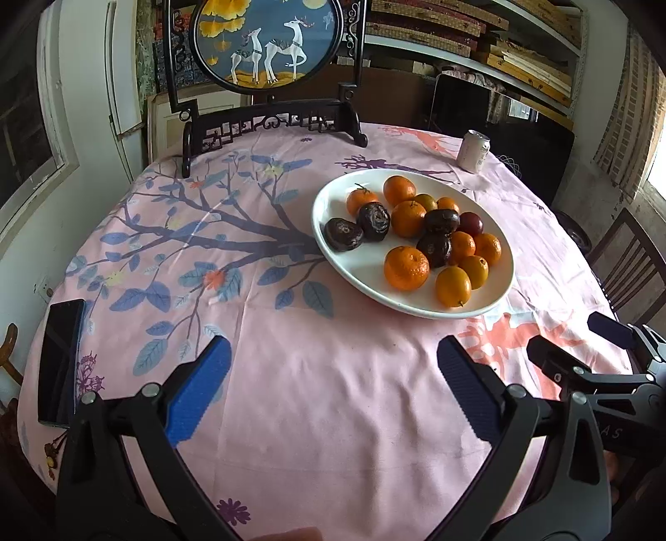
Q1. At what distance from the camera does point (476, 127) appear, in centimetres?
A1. ~98.0 centimetres

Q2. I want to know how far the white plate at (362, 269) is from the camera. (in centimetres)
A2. ~26.2 centimetres

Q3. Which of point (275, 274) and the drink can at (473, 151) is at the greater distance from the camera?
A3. the drink can at (473, 151)

